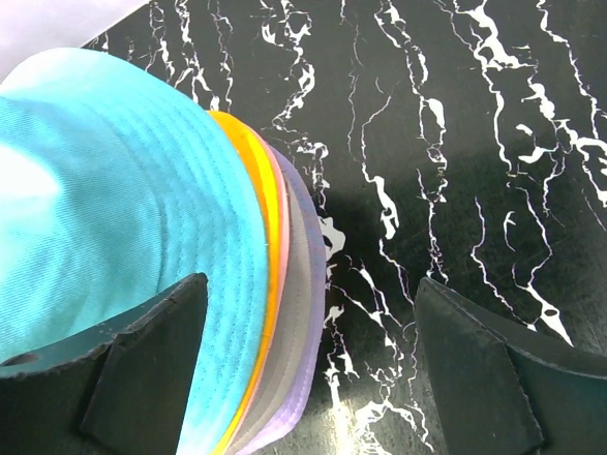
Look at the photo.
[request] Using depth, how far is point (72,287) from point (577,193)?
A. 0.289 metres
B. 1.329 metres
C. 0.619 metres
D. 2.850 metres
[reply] A
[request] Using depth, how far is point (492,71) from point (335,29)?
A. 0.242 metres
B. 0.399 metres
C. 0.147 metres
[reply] C
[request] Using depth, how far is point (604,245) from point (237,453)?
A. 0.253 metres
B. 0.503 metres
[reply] A
